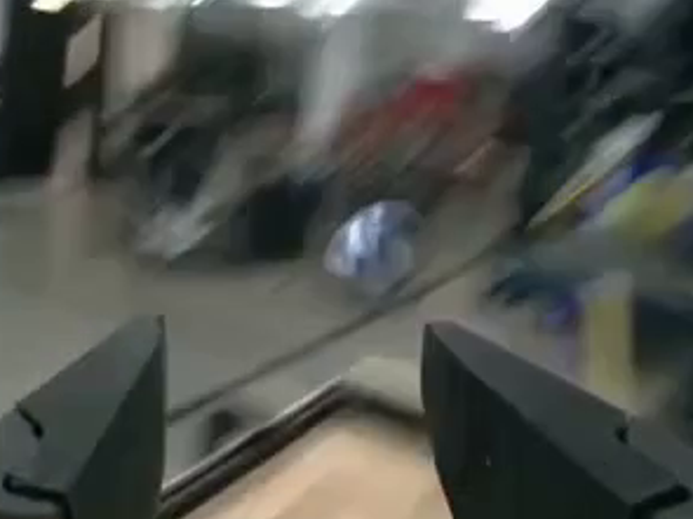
Please tell me the depth of the surface at (386, 461) as seen from the camera.
[A] 10 inches
[B] 27 inches
[C] 16 inches
[D] 6 inches
B
From where the camera sits, does the surface at (680, 452) lie nearer than the surface at (428, 494)?
[A] Yes
[B] No
A
Estimate the camera's range to the surface at (306, 421).
[A] 30 inches
[B] 3 inches
[C] 6 inches
[D] 14 inches
A
How far away from the viewer does the surface at (315, 510) sit?
[A] 14 inches
[B] 38 inches
[C] 23 inches
C
Tell me the distance from the camera to the surface at (290, 236).
[A] 996 inches
[B] 304 inches
[C] 550 inches
[D] 168 inches
D
distance from camera to the surface at (431, 52)?
[A] 161 inches
[B] 81 inches
A
